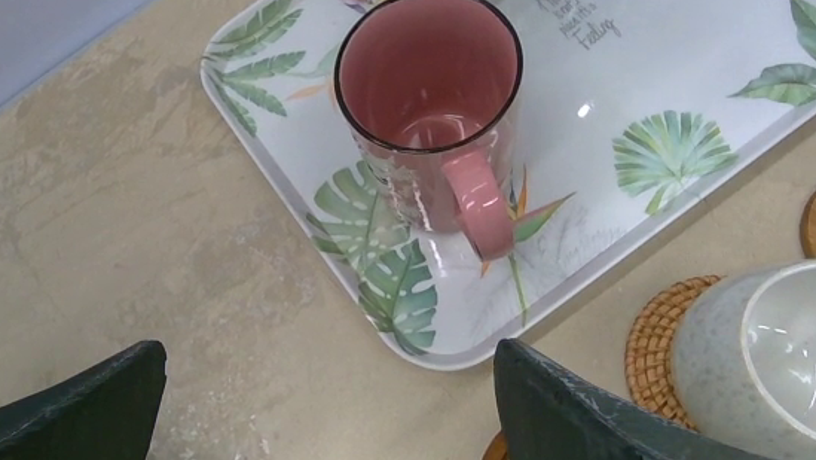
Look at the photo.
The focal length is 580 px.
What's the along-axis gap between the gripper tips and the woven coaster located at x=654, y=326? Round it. Around 11 centimetres
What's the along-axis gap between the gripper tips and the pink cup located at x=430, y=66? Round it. Around 21 centimetres
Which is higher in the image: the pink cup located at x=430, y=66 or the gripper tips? The pink cup located at x=430, y=66
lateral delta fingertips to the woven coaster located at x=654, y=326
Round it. Right by 18 centimetres
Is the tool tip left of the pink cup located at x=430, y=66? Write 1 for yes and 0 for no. 1
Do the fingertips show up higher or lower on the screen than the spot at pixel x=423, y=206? Lower
